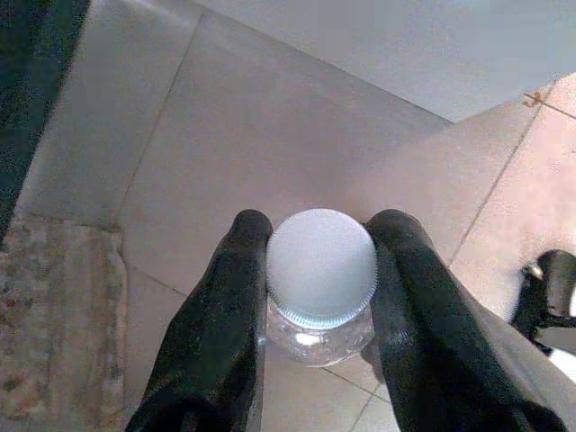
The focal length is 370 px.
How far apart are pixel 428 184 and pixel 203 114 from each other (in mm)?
421

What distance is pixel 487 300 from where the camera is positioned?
0.628 meters

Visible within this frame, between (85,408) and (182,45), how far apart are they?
0.737 meters

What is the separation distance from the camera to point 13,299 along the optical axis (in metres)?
0.732

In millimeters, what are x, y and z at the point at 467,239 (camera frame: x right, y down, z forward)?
(303, 42, 625)

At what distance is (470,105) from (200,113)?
45.2 centimetres

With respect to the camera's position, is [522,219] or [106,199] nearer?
[522,219]

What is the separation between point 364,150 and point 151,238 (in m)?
0.430

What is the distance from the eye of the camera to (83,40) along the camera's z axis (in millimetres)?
705

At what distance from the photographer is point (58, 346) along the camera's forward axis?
28.72 inches

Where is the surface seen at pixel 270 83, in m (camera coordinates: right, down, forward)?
(-0.036, -0.237, 0.655)

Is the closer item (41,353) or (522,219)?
(522,219)

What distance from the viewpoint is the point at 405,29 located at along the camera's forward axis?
1.260ft

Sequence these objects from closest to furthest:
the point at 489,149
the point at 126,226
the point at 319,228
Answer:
the point at 319,228, the point at 489,149, the point at 126,226

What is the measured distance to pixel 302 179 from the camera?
0.655 meters

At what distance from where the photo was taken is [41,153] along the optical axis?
2.382 feet

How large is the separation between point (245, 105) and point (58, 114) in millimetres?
381

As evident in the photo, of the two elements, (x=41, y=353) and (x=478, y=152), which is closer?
(x=478, y=152)

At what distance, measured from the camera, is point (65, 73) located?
2.324ft

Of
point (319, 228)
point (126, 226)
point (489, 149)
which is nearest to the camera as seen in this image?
point (319, 228)

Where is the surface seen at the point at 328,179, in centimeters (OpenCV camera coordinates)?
(6.6, -6.3, 64.8)

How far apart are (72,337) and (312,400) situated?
1.605 ft

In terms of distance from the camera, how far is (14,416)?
75.1cm
